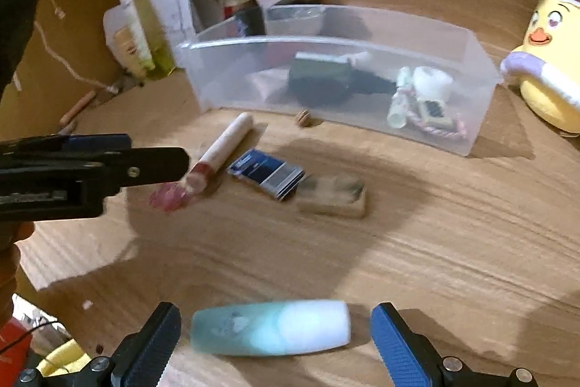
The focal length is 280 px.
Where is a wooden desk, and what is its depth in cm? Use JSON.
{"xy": [437, 251], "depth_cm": 13.6}
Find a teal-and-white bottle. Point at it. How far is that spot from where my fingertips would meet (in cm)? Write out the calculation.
Where the fingertips would meet: pixel (276, 310), depth: about 12.9 cm
Teal-and-white bottle: pixel (270, 328), depth: about 11.3 cm
Forward = object depth - fingertip depth = 11.3 - 12.9 = -1.6 cm
Right of the fingertips: about -0.2 cm
Down from the fingertips: about 0.3 cm
Distance = sqrt(forward^2 + right^2 + down^2) = sqrt((-1.6)^2 + (-0.2)^2 + 0.3^2) = 1.6 cm
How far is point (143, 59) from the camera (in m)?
0.332
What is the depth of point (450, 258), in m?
0.132
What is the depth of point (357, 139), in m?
0.199
